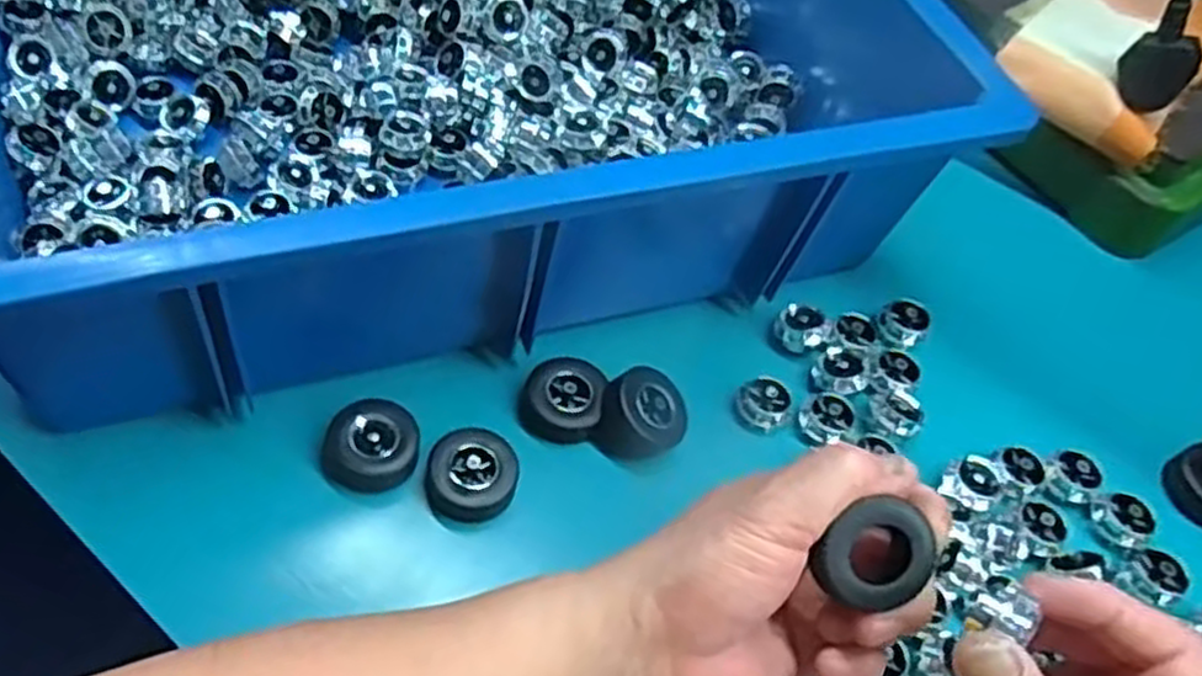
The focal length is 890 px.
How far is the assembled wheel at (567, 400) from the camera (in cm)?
39.4
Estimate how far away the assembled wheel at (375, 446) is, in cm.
37.3
